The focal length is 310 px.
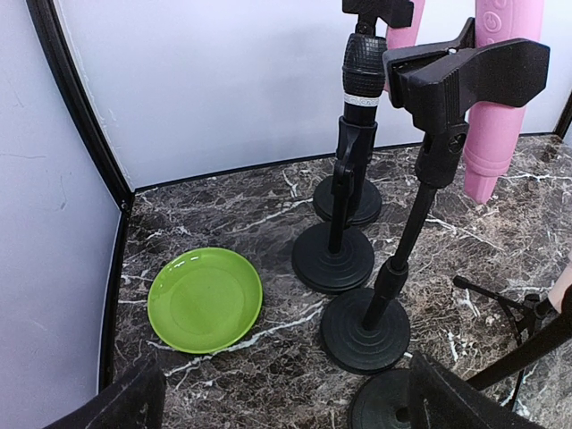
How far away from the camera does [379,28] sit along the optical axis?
405 mm

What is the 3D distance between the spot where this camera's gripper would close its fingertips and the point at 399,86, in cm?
12.4

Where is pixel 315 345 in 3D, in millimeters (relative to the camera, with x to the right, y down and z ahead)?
(43, 150, 333)

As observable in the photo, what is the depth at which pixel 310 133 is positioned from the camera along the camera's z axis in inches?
21.85

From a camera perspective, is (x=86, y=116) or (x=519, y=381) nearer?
(x=519, y=381)

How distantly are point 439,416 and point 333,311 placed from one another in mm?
280

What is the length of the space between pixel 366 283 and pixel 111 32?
0.514 meters

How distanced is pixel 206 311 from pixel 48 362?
211 millimetres

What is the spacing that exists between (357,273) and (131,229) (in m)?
0.362

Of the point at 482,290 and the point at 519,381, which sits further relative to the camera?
the point at 482,290

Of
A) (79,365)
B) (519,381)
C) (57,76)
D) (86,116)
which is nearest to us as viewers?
(519,381)

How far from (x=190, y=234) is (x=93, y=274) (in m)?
0.172

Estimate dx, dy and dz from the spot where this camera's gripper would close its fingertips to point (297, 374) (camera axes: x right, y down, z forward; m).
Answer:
(0.018, 0.123, 0.219)

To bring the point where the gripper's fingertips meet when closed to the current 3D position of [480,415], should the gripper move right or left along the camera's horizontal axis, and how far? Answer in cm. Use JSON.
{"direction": "right", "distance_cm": 4.5}

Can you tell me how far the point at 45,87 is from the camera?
0.328 meters

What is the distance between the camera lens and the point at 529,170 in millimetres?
513

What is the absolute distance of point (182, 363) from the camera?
32.5 cm

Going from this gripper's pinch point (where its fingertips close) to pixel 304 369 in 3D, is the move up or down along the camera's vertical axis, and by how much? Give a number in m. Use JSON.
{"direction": "down", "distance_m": 0.119}

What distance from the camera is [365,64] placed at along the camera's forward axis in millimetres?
254

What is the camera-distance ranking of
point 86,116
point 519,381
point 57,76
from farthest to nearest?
point 86,116 → point 57,76 → point 519,381

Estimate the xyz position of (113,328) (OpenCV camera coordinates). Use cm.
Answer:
(-22.7, 15.5, 36.1)

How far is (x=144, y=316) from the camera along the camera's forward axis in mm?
367

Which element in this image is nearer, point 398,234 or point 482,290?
point 482,290

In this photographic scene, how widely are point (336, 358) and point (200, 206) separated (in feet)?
1.058

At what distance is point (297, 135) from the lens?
1.817 feet

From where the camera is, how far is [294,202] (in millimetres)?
491

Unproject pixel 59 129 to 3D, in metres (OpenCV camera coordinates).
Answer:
(-0.332, -0.131, 0.370)
